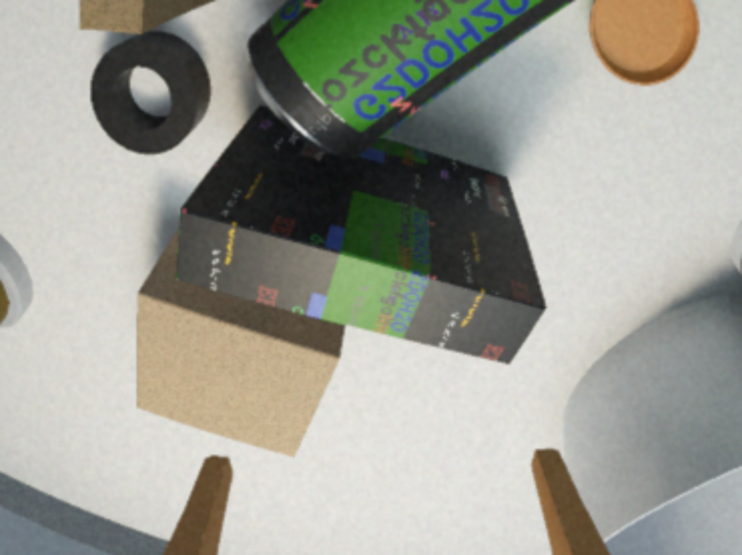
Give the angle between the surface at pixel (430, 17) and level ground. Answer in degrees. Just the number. 5
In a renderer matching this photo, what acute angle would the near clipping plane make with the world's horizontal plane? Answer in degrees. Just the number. 38
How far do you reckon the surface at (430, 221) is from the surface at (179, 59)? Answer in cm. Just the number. 13
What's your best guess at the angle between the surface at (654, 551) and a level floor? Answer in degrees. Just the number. 85
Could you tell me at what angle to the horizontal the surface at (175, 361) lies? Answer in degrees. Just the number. 0
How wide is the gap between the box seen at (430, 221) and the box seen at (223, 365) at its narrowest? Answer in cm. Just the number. 5
